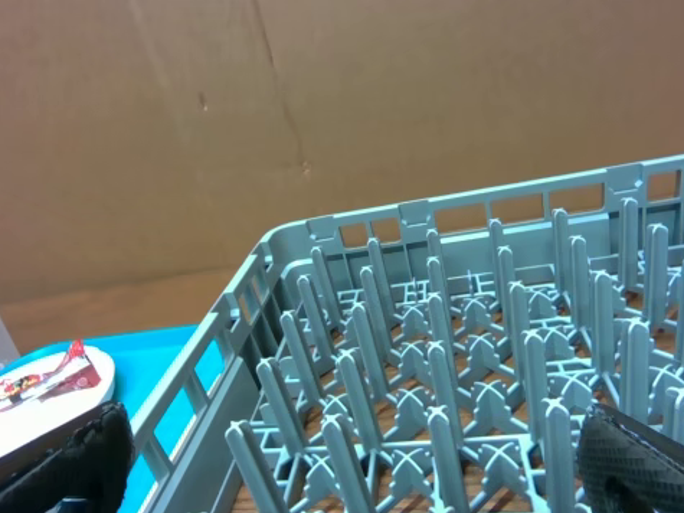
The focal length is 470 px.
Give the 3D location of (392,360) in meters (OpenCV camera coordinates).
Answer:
(0.042, 0.087, 0.391)

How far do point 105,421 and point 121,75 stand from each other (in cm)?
60.7

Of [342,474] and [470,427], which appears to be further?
[470,427]

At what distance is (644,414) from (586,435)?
0.21 m

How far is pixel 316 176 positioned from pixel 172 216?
0.22 meters

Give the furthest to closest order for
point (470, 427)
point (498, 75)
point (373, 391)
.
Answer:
point (498, 75)
point (373, 391)
point (470, 427)

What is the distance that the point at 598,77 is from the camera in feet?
1.65

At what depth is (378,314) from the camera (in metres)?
0.38

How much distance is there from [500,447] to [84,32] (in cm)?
63.4

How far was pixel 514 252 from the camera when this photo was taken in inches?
17.46

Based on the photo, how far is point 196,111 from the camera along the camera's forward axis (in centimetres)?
59.2

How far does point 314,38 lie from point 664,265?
0.42 m

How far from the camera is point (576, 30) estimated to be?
486 millimetres

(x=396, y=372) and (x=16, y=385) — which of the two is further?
(x=16, y=385)

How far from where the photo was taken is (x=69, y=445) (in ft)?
0.25

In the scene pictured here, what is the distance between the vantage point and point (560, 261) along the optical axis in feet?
1.32

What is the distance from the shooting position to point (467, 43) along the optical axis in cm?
50.9

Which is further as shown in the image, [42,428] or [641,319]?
[42,428]

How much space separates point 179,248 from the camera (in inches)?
27.32

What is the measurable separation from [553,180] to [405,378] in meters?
0.22

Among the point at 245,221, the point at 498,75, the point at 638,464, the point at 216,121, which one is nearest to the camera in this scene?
the point at 638,464

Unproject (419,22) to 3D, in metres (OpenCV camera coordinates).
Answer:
(0.085, -0.256, 0.507)

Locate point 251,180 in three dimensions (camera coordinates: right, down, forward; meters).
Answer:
(-0.120, -0.101, 0.626)
